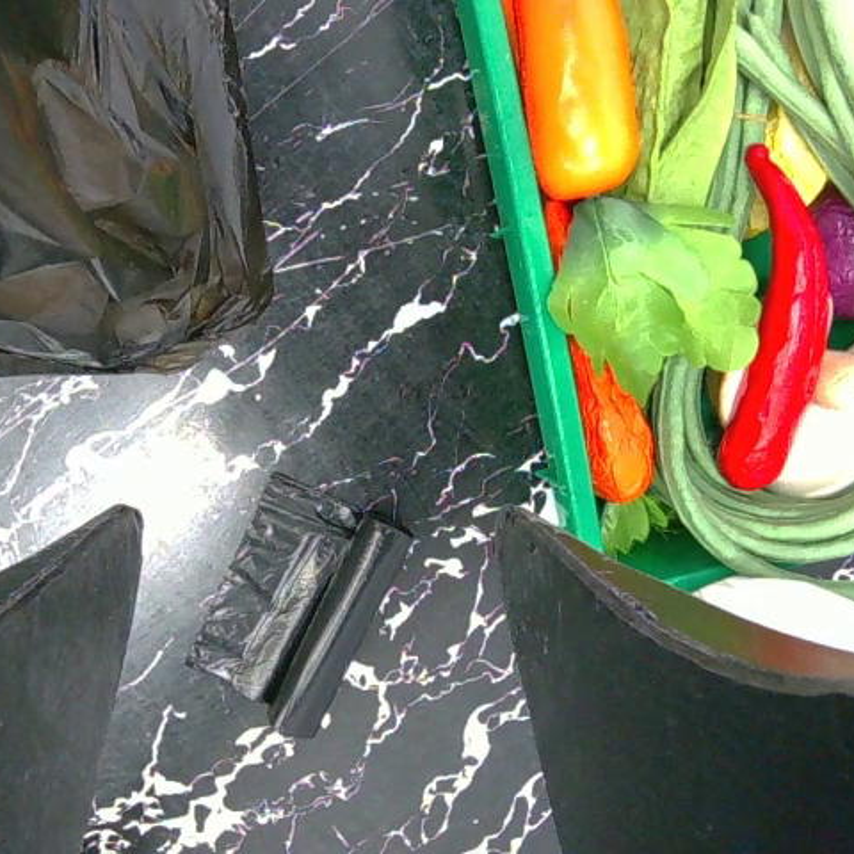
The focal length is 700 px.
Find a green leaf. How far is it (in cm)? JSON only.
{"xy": [652, 285], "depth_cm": 30.2}
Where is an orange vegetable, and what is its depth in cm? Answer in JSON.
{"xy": [568, 43], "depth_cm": 27.7}
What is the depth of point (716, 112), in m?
0.292
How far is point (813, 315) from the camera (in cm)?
29.9
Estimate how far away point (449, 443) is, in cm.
37.2
